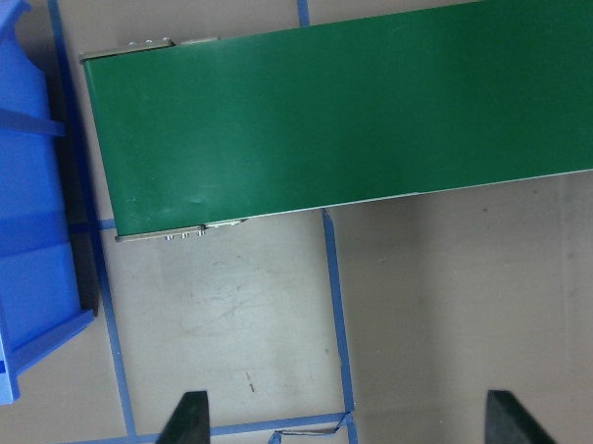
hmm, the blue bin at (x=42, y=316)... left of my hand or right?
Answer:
Going by the photo, left.
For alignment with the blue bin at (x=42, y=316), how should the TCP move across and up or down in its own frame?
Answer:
The gripper should go 25.9 centimetres left and 4.1 centimetres down.
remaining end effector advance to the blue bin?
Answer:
Close to 24.0 centimetres.
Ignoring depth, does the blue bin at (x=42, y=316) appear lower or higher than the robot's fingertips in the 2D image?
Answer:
The blue bin at (x=42, y=316) is higher in the 2D image.
